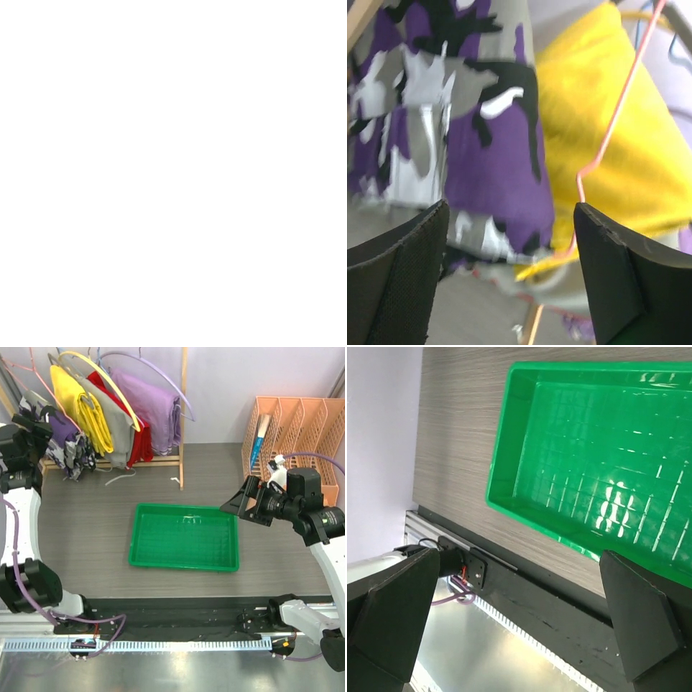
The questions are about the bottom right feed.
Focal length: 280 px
Q1. How far do the arm's fingertips sit from the tray at (629, 455)? Use inches. Tell me briefly.
A1. 12.1 inches in a straight line.

